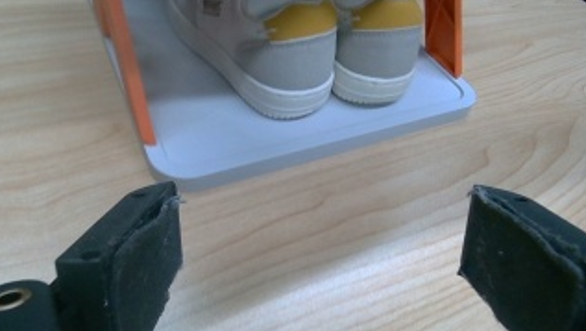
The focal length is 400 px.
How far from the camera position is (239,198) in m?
0.22

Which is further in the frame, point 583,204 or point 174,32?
point 174,32

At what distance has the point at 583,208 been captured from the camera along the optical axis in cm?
26.1

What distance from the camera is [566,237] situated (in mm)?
72

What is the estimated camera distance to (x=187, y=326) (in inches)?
6.74

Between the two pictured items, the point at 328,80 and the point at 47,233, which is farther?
the point at 328,80

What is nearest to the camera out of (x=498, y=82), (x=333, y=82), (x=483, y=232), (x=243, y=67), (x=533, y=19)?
(x=483, y=232)

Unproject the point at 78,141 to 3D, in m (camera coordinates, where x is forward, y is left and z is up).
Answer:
(0.228, 0.124, 0.014)

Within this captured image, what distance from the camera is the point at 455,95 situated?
304 millimetres

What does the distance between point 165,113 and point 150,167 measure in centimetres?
4.0

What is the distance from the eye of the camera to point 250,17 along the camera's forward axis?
23.0cm

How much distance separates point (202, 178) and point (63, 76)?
0.13 m

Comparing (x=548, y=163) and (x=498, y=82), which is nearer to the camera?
(x=548, y=163)

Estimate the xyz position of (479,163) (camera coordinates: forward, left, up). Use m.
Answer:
(0.273, -0.125, 0.001)

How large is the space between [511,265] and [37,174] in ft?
0.73

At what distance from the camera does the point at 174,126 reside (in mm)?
237

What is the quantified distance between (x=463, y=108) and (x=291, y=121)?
0.13 metres

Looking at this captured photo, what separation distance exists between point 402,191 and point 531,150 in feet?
0.39

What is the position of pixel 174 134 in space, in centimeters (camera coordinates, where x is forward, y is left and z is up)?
(23.3, 6.9, 1.8)

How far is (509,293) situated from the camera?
8.1 centimetres

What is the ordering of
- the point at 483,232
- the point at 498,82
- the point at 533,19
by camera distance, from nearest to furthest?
the point at 483,232
the point at 498,82
the point at 533,19

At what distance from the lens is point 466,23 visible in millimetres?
410

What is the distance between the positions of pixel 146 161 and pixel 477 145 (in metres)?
0.22
